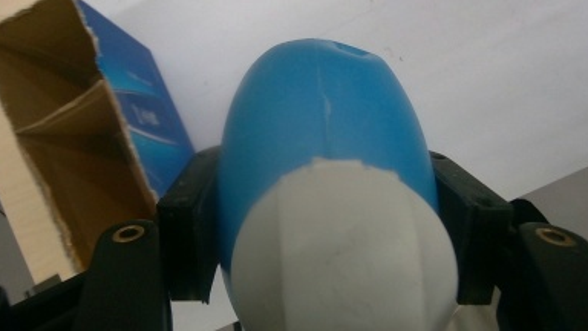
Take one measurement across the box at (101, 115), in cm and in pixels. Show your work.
True size ≈ 17.4 cm
Opposite edges: (23, 151), (164, 87)
Size in the image = √((164 - 23)² + (151 - 87)²) = 155 px
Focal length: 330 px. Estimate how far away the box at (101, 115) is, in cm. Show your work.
Depth = focal length · true size / size in the image = 330 · 17.4 / 155 = 37.0 cm
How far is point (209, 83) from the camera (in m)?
0.459
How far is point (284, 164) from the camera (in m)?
0.072
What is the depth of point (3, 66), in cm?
30.2
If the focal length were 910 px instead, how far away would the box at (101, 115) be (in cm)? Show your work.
Depth = focal length · true size / size in the image = 910 · 17.4 / 155 = 102.2 cm
